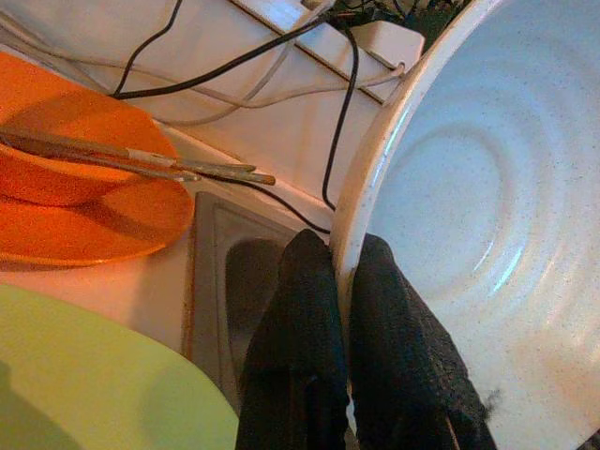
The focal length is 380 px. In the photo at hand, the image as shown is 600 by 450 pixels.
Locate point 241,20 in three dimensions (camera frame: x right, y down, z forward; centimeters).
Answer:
(-6.7, -23.4, 42.3)

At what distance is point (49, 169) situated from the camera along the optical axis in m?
0.204

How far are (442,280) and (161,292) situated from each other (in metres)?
0.197

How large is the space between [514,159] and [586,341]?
88 mm

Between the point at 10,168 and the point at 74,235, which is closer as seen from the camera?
the point at 10,168

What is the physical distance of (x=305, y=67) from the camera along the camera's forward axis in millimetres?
467

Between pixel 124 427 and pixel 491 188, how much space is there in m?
0.187

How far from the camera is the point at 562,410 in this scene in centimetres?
15.6

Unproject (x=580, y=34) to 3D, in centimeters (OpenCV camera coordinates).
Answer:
(8.6, -6.0, 11.5)

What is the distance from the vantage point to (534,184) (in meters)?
0.156

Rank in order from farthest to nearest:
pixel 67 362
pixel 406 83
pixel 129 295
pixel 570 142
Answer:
pixel 129 295 → pixel 67 362 → pixel 570 142 → pixel 406 83

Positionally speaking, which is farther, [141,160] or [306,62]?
[306,62]

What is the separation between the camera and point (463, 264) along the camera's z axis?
6.35 inches

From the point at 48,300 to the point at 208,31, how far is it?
13.47 inches

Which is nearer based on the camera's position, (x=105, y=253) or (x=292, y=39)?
(x=105, y=253)

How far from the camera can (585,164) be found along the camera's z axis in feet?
0.492

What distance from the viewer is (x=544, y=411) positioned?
0.156 metres

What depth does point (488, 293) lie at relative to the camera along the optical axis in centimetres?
16.7

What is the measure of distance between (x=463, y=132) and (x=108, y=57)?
41.7 cm

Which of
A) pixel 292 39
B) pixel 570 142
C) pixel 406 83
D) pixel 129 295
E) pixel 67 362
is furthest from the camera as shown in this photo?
pixel 292 39

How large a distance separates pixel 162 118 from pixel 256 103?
12.4 cm

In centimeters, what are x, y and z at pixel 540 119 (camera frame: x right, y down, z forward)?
(8.9, -4.1, 14.0)

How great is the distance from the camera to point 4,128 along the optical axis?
0.269 metres
